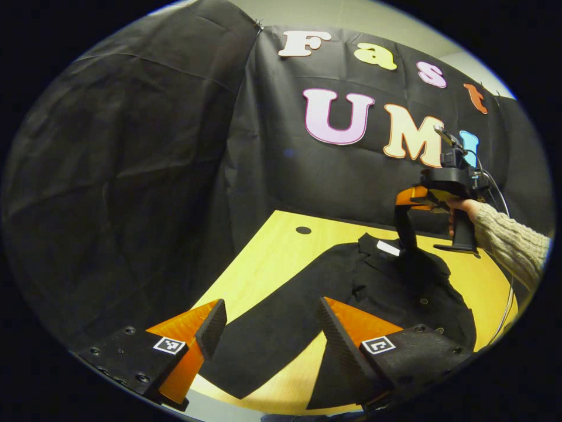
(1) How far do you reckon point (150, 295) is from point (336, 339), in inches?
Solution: Somewhere around 22.5 in.
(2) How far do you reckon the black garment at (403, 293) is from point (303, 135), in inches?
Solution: Somewhere around 29.6 in.
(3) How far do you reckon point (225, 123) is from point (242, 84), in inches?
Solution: Somewhere around 11.3 in.
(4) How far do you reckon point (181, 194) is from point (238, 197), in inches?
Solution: Somewhere around 14.3 in.
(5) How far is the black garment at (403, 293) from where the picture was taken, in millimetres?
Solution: 288 mm from the camera.
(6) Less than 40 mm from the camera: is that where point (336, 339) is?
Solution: no
